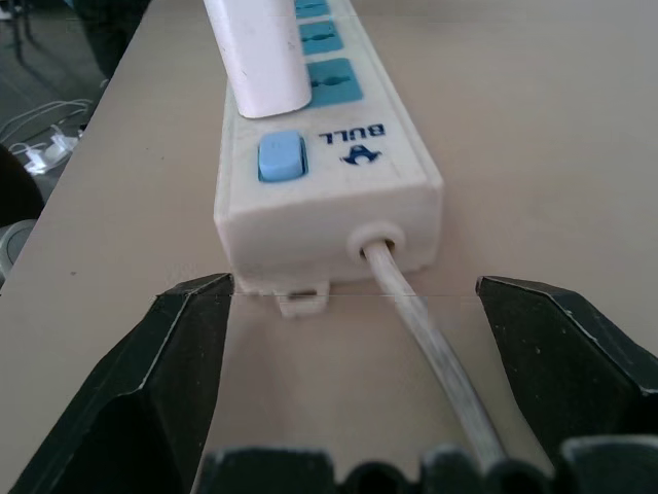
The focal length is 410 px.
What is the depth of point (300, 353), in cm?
11.6
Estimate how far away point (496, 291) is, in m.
0.092
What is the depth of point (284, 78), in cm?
12.5
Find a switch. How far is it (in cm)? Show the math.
Pixel: (282, 156)
Edges: (258, 158), (305, 155)
Span in the image = sqrt((305 - 258)^2 + (158 - 155)^2) = 47 px
Actual span: about 1.3 cm
Distance from the camera = focal length * actual span / span in the image = 410 * 1.3 / 47 = 11.3 cm
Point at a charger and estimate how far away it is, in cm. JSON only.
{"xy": [256, 56], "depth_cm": 11.9}
